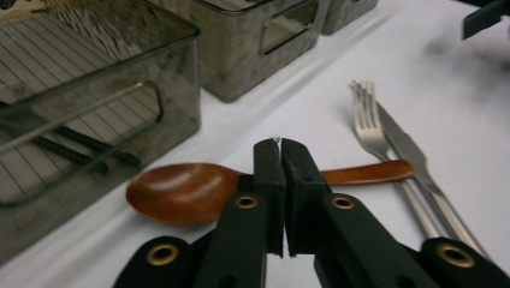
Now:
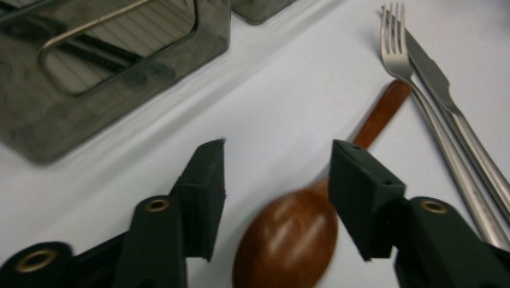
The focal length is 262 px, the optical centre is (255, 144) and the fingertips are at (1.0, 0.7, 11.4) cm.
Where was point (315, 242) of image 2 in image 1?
out of view
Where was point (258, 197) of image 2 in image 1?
out of view
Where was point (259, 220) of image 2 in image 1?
out of view
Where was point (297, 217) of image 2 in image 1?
out of view
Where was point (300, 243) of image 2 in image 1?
out of view
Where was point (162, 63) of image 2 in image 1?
[127, 152]
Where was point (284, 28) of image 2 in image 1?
[257, 105]
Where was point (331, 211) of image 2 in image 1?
out of view
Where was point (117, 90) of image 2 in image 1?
[74, 185]
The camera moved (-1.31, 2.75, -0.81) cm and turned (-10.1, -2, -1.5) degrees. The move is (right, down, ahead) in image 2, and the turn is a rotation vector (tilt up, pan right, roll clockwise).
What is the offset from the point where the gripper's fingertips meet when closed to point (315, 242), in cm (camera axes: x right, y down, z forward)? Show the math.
In image 1: out of view, so can't triangulate
Depth ~ 12.4 cm
Right of the camera = (x - centre x) * depth / focal length = (315 - 255) * 12.4 / 262 = 2.8 cm
Down from the camera = (y - centre y) * depth / focal length = (242 - 144) * 12.4 / 262 = 4.6 cm
Offset = (right, down, depth) - fingertips = (2.8, 4.6, 12.4) - (1.0, 0.7, 11.4) = (1.8, 3.9, 1.0) cm
Between the fingers? no
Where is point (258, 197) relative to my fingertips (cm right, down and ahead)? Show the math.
In image 1: out of view, so can't triangulate
Depth ~ 15.0 cm
Right of the camera = (x - centre x) * depth / focal length = (258 - 255) * 15.0 / 262 = 0.2 cm
Down from the camera = (y - centre y) * depth / focal length = (197 - 144) * 15.0 / 262 = 3.0 cm
Offset = (right, down, depth) - fingertips = (0.2, 3.0, 15.0) - (1.0, 0.7, 11.4) = (-0.8, 2.3, 3.6) cm
Between the fingers? no
